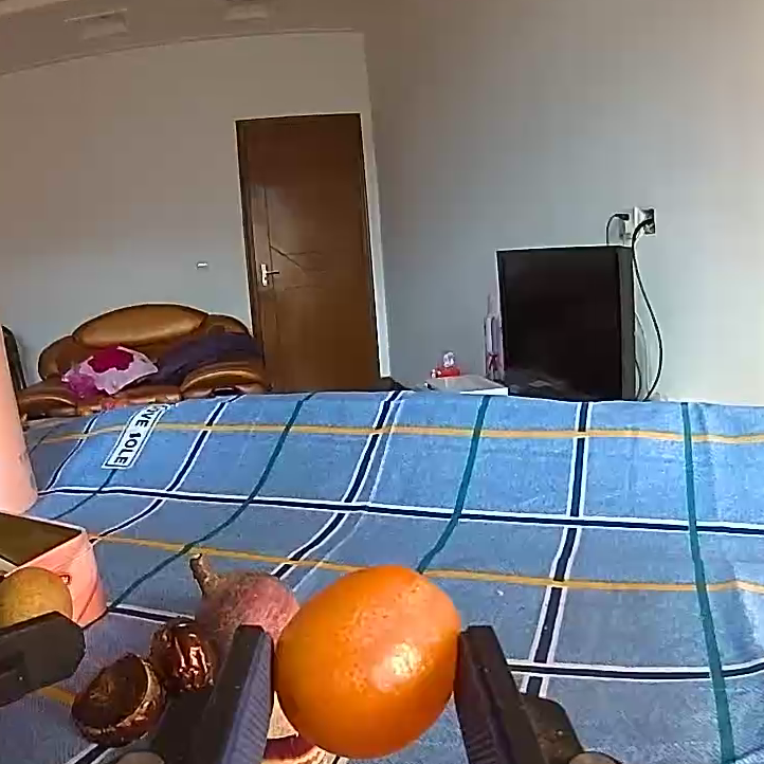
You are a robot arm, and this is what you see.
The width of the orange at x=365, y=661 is 3.3 cm.
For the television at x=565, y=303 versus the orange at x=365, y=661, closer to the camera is the orange.
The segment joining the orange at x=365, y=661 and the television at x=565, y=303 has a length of 188.5 cm.
